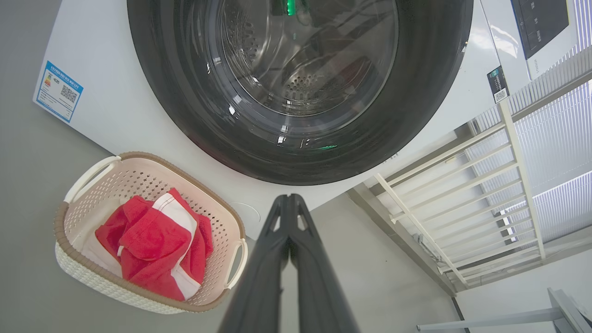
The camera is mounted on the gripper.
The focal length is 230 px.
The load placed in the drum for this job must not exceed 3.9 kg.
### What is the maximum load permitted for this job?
3.9 kg

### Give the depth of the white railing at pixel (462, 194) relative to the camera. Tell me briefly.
Around 162.6 cm.

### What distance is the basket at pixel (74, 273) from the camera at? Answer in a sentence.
I'd say 31.2 cm.

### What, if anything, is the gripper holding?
Nothing

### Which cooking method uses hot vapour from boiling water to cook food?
Steaming

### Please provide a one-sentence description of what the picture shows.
A wrist-mounted or hand-held camera looks past a dark gripper towards a front-loading washing machine, with a basket of red and white fabric beside it and a white railing to the right.

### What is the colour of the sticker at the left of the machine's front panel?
Blue and white

